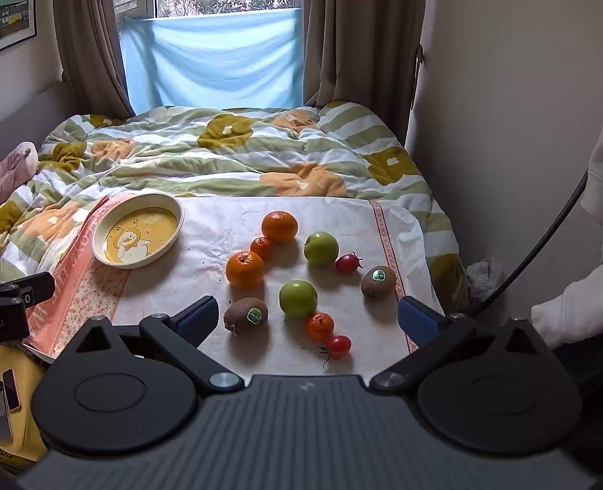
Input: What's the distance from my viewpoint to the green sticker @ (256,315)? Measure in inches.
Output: around 13.6 inches
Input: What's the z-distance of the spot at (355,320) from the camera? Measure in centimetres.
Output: around 38.6 centimetres
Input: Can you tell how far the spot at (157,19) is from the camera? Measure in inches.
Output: around 44.2 inches
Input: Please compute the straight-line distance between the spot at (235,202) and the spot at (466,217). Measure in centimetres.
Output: around 87.8 centimetres
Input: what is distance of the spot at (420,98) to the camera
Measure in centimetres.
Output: around 129.5 centimetres
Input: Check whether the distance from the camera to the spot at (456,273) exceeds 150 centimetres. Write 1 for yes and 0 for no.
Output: 0
